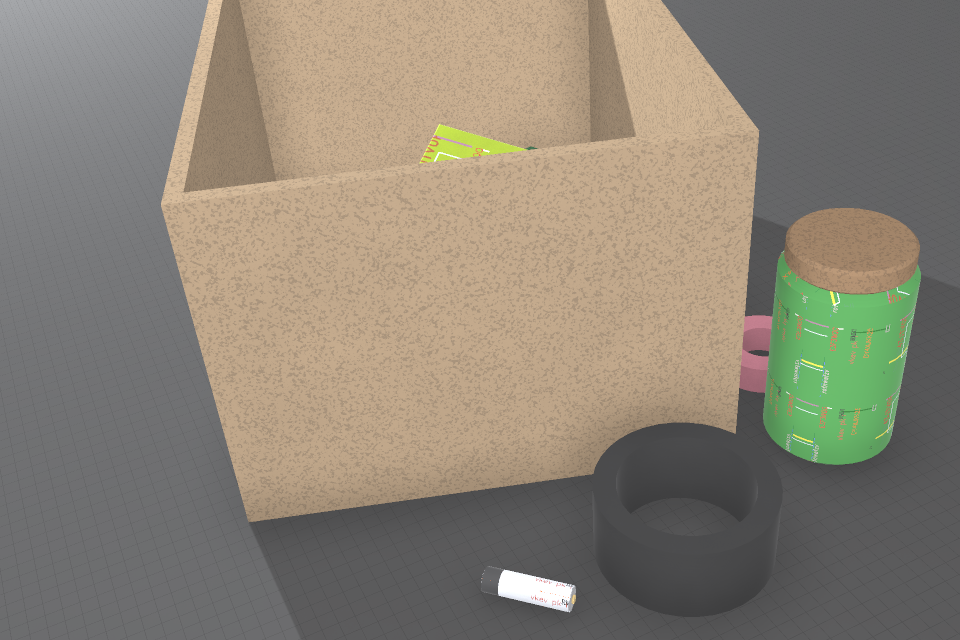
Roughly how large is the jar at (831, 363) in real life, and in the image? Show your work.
Real size ≈ 15.2 cm
Opposite edges: (814, 461), (860, 209)
Apparent size = √((860 − 814)² + (461 − 209)²) = 256 px
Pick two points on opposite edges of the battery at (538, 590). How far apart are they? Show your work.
Real size ≈ 5.2 cm
Opposite edges: (482, 578), (575, 599)
Apparent size = √((575 − 482)² + (599 − 578)²) = 95 px
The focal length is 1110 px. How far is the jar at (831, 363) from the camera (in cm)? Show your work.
Distance from the camera = focal length × real size / apparent size = 1110 × 15.2 / 256 = 65.9 cm
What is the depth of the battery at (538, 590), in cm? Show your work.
Distance from the camera = focal length × real size / apparent size = 1110 × 5.2 / 95 = 60.8 cm
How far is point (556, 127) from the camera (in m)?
0.977
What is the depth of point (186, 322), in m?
0.851
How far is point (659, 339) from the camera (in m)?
0.629
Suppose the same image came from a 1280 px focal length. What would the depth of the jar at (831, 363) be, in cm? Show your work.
Distance from the camera = focal length × real size / apparent size = 1280 × 15.2 / 256 = 76.0 cm
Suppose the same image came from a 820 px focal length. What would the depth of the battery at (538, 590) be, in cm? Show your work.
Distance from the camera = focal length × real size / apparent size = 820 × 5.2 / 95 = 44.9 cm
